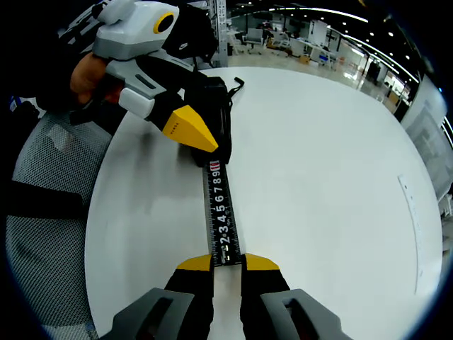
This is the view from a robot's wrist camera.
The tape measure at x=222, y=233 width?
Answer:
0.9 inches
